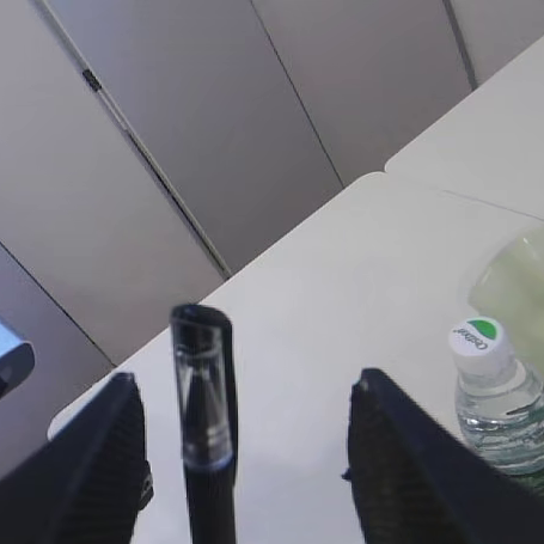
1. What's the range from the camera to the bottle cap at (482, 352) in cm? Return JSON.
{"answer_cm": 33.2}
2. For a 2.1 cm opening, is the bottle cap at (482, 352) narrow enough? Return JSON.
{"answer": false}
